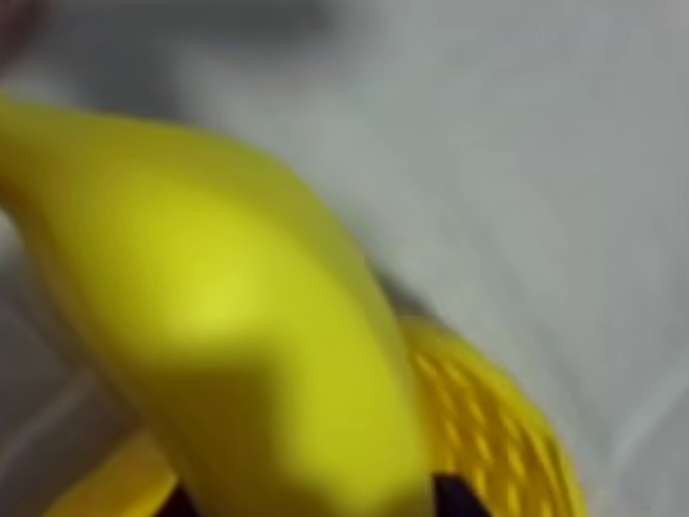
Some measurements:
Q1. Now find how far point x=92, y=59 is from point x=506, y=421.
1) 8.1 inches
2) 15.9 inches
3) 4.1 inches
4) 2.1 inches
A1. 1

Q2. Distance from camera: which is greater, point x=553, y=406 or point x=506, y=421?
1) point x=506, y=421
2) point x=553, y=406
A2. 2

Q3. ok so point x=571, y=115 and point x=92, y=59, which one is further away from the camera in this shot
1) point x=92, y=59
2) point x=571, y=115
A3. 2

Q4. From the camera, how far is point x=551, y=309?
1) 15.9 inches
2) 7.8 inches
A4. 1

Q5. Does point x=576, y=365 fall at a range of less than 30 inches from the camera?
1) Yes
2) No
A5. 1

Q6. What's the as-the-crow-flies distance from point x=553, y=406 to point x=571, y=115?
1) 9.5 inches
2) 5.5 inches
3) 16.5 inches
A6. 2

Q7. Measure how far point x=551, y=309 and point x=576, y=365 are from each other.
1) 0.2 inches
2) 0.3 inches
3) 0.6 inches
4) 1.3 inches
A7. 4

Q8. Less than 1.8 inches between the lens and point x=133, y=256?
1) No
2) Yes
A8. 1

